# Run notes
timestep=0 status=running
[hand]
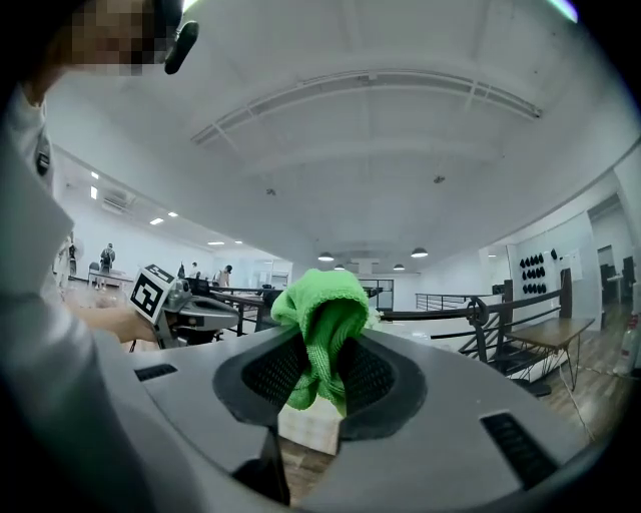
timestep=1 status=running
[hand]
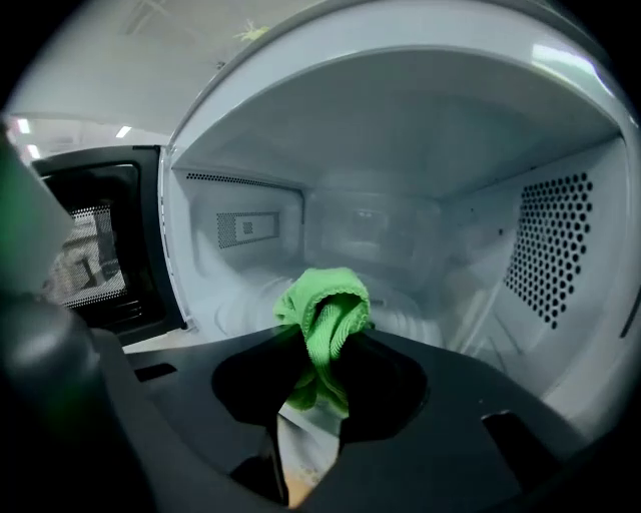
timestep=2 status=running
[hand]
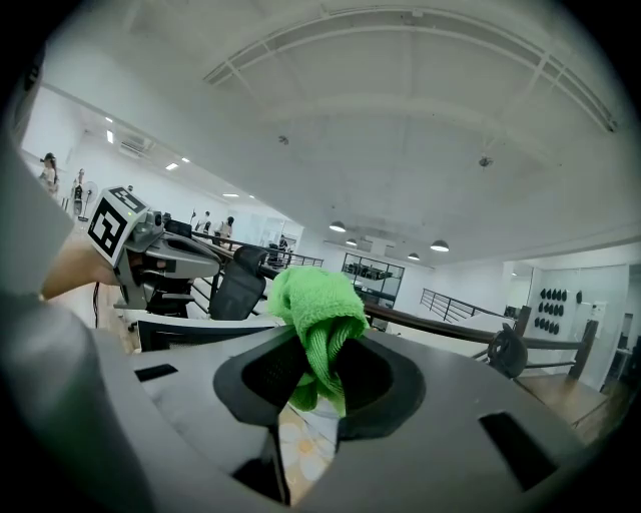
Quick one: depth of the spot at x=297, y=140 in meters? 2.44 meters
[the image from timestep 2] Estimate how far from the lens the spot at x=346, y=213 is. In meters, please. 4.89 meters
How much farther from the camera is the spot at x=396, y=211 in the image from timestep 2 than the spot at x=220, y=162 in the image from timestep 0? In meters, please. 1.84 meters
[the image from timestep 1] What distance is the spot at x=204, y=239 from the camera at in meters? 0.18 meters
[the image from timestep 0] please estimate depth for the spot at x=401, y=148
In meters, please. 2.25 meters
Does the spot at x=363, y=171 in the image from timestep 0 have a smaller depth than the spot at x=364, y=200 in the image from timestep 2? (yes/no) yes
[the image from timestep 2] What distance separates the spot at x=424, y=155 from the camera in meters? 2.25 meters
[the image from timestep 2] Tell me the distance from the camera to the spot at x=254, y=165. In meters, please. 2.91 meters
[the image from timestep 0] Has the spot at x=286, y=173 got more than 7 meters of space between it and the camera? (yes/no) no
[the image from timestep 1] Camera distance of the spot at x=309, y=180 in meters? 0.26 meters
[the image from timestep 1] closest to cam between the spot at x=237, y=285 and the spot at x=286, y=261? the spot at x=237, y=285
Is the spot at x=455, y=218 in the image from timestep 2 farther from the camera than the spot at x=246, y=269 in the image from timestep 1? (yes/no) yes
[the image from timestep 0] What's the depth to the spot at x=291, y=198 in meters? 3.50 meters
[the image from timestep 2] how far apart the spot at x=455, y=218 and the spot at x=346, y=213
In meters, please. 3.30 meters
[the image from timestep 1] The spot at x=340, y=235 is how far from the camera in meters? 0.33 meters
